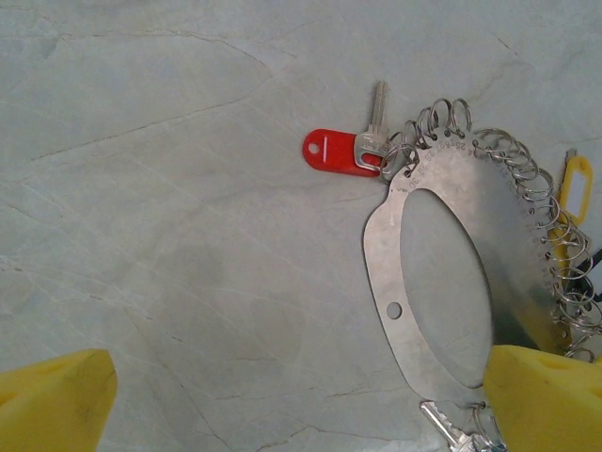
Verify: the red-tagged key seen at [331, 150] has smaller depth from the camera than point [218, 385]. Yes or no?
No
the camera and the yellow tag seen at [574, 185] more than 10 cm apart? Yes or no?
Yes
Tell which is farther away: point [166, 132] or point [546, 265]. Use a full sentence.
Ranking point [166, 132] and point [546, 265] by depth, the farther comes out as point [546, 265].
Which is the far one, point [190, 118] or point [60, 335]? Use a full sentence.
Of the two, point [190, 118] and point [60, 335], the farther is point [190, 118].
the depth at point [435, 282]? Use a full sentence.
Point [435, 282] has a depth from the camera of 20.5 cm.
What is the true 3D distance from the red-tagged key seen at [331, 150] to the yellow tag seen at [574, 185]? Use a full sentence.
The distance separating the red-tagged key seen at [331, 150] and the yellow tag seen at [574, 185] is roughly 17.0 cm.
